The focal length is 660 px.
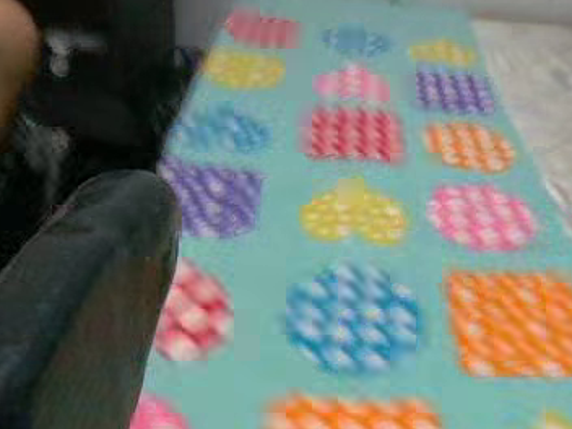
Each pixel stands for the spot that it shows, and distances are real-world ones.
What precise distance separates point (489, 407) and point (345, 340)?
0.433 feet

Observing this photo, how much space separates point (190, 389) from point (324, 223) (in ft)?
0.832

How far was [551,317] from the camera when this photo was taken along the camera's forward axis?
2.017 ft

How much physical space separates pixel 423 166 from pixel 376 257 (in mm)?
196

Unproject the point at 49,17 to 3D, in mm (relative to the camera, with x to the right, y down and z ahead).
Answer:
(-357, -301, 1030)

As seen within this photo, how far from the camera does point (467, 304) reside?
2.058 ft

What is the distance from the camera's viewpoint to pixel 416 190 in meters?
0.781

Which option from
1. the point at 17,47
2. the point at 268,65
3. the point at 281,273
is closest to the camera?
the point at 281,273

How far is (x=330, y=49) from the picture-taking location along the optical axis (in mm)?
1101

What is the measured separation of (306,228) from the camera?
2.340 feet

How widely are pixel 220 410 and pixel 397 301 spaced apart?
0.657 feet

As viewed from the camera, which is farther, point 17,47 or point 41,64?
point 41,64

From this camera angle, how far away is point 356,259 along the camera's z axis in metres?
0.676

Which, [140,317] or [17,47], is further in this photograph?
[17,47]

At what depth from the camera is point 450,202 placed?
76.5 centimetres

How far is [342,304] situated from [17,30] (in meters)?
0.553

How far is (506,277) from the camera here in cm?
66.2

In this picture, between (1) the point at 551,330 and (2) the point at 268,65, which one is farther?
(2) the point at 268,65

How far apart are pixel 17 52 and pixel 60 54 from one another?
0.691 ft

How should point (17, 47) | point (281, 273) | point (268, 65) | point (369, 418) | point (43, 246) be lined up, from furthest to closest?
point (268, 65), point (17, 47), point (281, 273), point (369, 418), point (43, 246)

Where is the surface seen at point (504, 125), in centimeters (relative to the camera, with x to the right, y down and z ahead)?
(31.3, -12.6, 92.4)

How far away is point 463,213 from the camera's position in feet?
2.454

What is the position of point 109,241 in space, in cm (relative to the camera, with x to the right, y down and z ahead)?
(-2.0, 0.3, 7.7)
